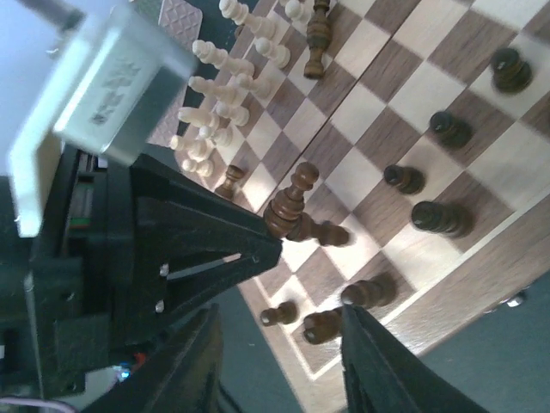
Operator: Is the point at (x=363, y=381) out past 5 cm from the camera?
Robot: yes
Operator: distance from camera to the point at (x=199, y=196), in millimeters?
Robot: Around 160 mm.
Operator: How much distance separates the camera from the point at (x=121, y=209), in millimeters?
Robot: It's about 118 mm away.
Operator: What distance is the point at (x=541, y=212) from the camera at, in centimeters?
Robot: 14.6 cm or so.
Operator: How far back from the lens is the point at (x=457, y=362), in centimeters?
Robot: About 18.4 cm from the camera.
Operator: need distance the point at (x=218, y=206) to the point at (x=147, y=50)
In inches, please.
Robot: 3.4 in
